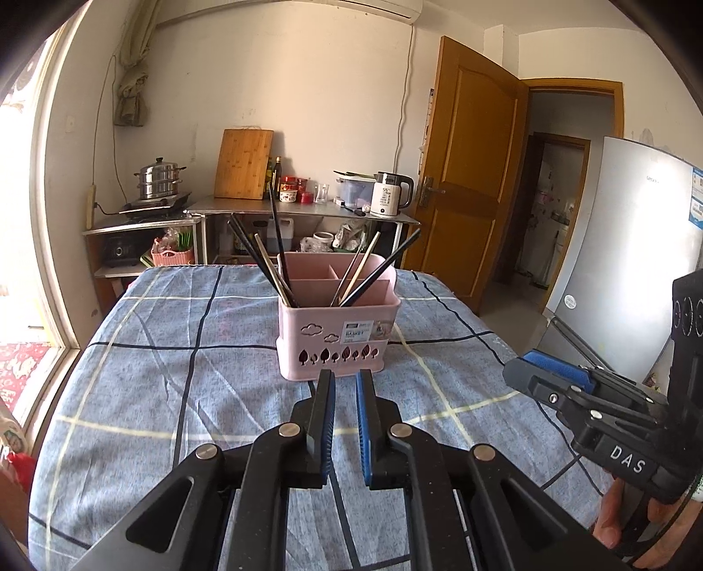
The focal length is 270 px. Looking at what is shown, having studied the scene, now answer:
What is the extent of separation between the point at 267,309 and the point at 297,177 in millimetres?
1342

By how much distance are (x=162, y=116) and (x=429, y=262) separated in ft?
6.491

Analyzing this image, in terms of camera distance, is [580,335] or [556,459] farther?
[580,335]

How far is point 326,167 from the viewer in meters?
1.529

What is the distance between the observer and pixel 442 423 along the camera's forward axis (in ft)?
0.995

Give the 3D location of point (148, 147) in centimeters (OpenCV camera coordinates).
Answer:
(-124.8, -99.7, 111.1)

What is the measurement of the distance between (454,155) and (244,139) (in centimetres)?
123.2

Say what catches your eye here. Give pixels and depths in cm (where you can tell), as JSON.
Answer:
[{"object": "steel side table", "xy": [302, 208]}, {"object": "cutting board", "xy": [244, 164], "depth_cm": 134.1}, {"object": "white kettle", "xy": [389, 195], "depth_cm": 127.1}, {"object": "fridge", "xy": [624, 246]}, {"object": "blue checked tablecloth", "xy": [175, 395], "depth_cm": 27.1}, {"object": "pink plastic utensil basket", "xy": [338, 338], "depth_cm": 33.1}]

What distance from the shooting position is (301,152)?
144.6cm

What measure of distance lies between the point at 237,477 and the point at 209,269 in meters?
0.600

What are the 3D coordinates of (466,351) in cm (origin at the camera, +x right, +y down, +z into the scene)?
(20.6, 7.7, 43.7)

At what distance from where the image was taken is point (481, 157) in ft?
4.424

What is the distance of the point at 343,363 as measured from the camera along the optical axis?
357 millimetres

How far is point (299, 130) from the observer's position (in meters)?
1.370

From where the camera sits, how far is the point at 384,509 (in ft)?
0.667

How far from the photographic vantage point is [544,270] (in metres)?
3.210

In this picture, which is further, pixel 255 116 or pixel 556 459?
pixel 255 116

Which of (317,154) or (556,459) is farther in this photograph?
(317,154)
